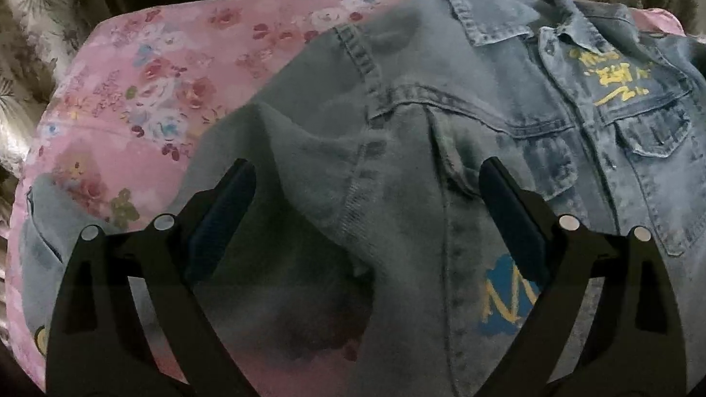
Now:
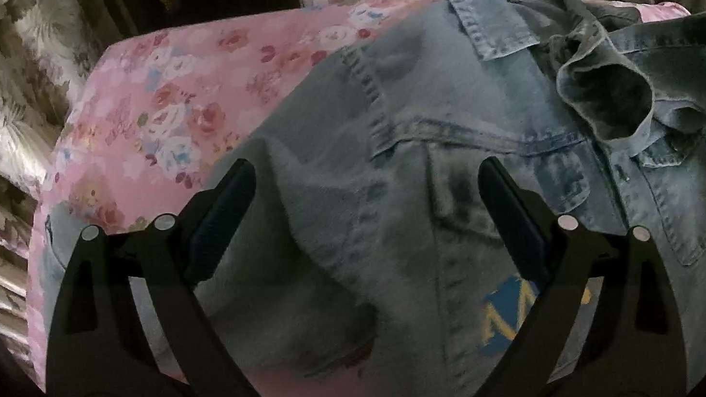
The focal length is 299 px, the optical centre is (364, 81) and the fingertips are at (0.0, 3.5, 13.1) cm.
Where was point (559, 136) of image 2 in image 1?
[546, 122]
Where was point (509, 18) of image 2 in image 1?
[500, 7]
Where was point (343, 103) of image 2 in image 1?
[338, 74]
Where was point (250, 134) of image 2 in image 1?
[240, 107]
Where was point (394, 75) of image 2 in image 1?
[389, 49]
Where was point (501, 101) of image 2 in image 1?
[491, 84]
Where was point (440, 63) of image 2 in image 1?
[433, 43]
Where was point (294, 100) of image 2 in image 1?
[286, 73]
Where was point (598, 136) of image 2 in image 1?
[585, 123]
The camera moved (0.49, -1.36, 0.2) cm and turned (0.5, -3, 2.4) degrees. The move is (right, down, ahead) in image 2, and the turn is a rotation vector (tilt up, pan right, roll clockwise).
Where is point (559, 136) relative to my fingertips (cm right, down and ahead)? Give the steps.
Match in image 1: (546, 122)
Lens distortion: too large to triangulate
Depth ≈ 17.4 cm
Right of the camera ≈ 13.6 cm
Down from the camera ≈ 3.8 cm
From the fingertips = (right, down, depth) − fingertips = (13.6, 3.8, 17.4) − (0.0, 3.5, 13.1) = (13.6, 0.3, 4.3) cm
Is that point where the fingertips would close? no
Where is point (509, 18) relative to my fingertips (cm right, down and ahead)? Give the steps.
Match in image 1: (500, 7)
Lens distortion: too large to triangulate
Depth ≈ 23.8 cm
Right of the camera ≈ 12.9 cm
Down from the camera ≈ -5.6 cm
From the fingertips = (right, down, depth) − fingertips = (12.9, -5.6, 23.8) − (0.0, 3.5, 13.1) = (12.9, -9.1, 10.7) cm
Is that point where the fingertips would close? no
